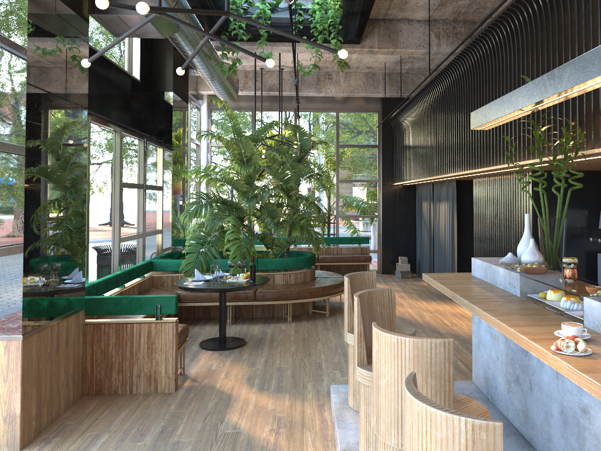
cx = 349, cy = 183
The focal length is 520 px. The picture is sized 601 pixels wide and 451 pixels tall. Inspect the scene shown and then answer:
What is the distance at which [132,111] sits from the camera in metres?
6.72

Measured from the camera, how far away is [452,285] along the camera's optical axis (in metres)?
3.98

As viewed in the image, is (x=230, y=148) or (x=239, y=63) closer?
(x=239, y=63)

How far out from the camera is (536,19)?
463 cm

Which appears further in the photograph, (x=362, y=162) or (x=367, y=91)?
(x=362, y=162)

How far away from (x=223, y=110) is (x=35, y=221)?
328 inches

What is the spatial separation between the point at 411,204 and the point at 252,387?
303 inches

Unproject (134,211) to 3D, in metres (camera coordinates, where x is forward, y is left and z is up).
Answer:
(7.25, 3.01, -0.38)

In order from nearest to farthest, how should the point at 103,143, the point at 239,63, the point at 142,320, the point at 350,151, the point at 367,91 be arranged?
the point at 142,320 → the point at 103,143 → the point at 239,63 → the point at 367,91 → the point at 350,151

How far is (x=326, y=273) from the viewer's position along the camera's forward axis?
28.3 feet

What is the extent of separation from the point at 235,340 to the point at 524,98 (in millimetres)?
4480

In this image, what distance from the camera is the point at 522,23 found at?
16.2ft

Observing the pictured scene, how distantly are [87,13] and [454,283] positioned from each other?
12.9ft

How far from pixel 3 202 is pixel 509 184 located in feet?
17.3

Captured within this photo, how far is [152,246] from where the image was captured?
7529mm

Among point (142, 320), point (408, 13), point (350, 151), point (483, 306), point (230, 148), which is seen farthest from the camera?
point (350, 151)

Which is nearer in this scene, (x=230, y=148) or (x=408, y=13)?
(x=408, y=13)

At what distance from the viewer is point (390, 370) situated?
7.46 feet

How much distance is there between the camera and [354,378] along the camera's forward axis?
12.7ft

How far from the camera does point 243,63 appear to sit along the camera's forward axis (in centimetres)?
1049

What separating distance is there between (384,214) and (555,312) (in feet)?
29.2

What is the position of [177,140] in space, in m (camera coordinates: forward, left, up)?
(7.90, 2.62, 0.65)

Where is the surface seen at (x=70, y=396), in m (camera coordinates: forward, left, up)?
(4.30, 2.31, -1.75)
